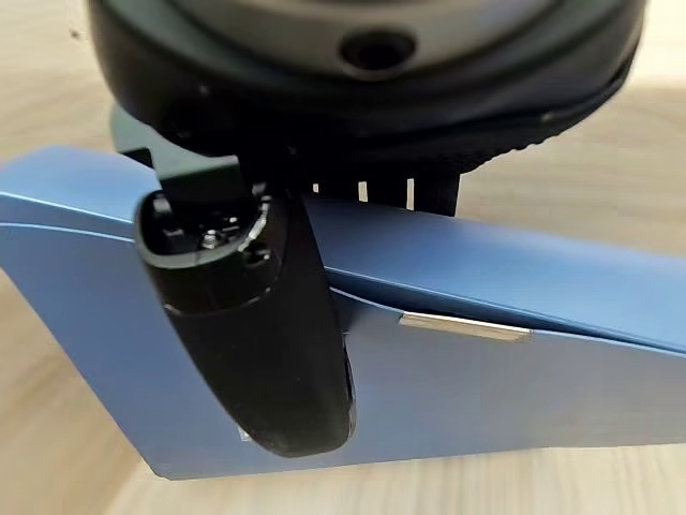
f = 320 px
> Determine whether the spot at (70, 298) or the spot at (146, 427) is closer to the camera.
The spot at (70, 298)
> how far is the spot at (70, 298) from the spot at (522, 325) in real life
146 mm
> How far is the spot at (173, 413) from where the picture was taken?
156 mm
> For this photo, is the spot at (332, 211) or the spot at (289, 292) closer to the camera?
The spot at (289, 292)
> Determine the distance from the spot at (547, 435) to the spot at (173, 413).
170 mm
> Find which of the spot at (522, 325) and the spot at (547, 435) lies farther from the camera.
The spot at (547, 435)
